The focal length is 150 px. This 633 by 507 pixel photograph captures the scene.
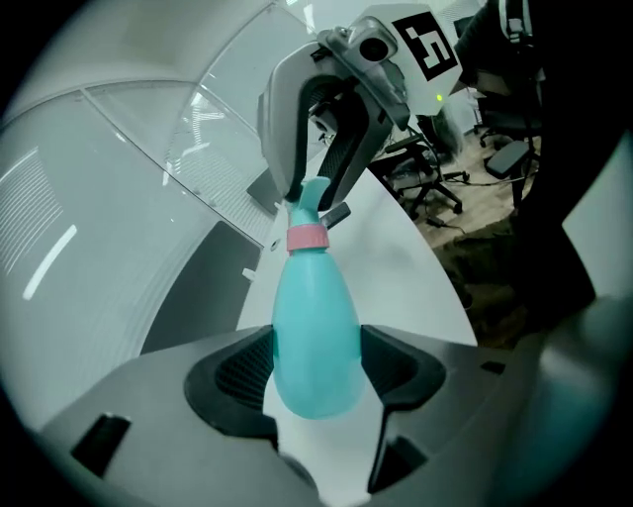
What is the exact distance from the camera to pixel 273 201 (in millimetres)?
964

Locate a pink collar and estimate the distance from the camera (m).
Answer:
(306,238), 0.083 m

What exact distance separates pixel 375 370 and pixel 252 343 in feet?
0.218

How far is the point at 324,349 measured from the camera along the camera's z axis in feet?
0.235

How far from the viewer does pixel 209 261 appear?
48.2 cm

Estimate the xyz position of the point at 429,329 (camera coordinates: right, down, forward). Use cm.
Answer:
(14.0, 9.4, 14.7)

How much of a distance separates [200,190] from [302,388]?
32.54 inches

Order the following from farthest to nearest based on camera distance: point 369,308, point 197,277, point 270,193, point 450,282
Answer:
point 270,193 > point 197,277 > point 369,308 > point 450,282

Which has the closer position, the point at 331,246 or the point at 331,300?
the point at 331,300

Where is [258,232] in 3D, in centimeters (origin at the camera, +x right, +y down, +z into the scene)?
(-31.6, -11.5, 78.1)

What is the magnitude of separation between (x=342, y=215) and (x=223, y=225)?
0.518 metres

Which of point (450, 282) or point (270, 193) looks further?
point (270, 193)

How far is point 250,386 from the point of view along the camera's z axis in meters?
0.056

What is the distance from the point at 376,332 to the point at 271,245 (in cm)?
67.6

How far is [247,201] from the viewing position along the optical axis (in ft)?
2.641

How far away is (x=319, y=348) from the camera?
0.071 m

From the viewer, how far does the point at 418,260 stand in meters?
0.208

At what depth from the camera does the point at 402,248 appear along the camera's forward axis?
0.792ft
